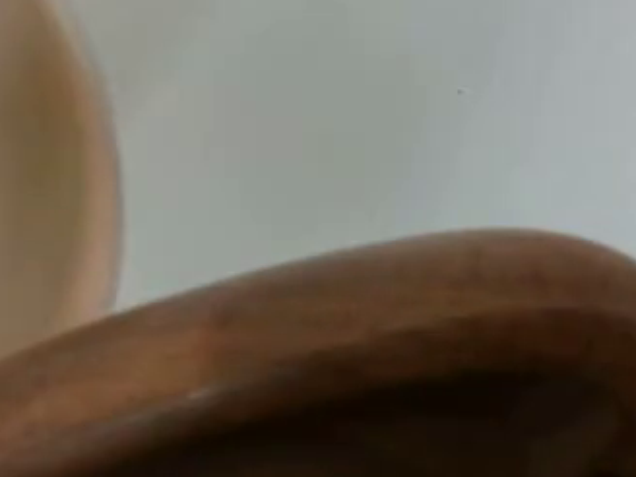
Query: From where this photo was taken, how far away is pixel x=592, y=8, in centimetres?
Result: Approx. 42.6 cm
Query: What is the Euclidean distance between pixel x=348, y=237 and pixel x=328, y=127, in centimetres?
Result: Approx. 3.8 cm
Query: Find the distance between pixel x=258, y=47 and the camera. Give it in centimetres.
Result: Approx. 39.1 cm
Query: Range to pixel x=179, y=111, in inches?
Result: Approx. 15.1 in
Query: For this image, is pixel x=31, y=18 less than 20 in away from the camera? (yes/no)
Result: Yes
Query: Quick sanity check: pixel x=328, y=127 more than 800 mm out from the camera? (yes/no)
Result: No
